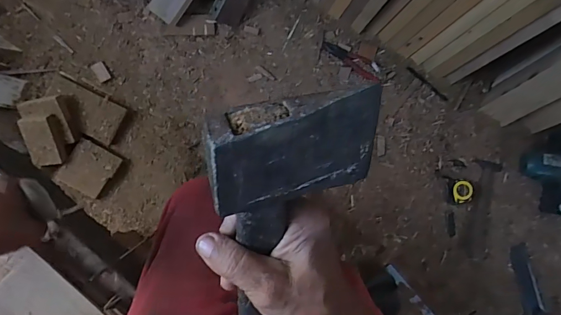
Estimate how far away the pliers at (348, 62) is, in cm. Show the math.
Edges: (323, 41), (380, 82)
Physical span parallel to the image plane ≈ 20.0 cm
Span in pixels = √((380 - 323)² + (82 - 41)²) = 70 px
Focal length ≈ 410 px
Distance from the camera = focal length · physical span / span in pixels = 410 · 20.0 / 70 = 117.1 cm
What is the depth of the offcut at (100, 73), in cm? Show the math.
Edges: (95, 63), (106, 81)
Physical span parallel to the image plane ≈ 5.6 cm
Span in pixels = √((106 - 95)² + (81 - 63)²) = 21 px
Distance from the camera = focal length · physical span / span in pixels = 410 · 5.6 / 21 = 109.3 cm
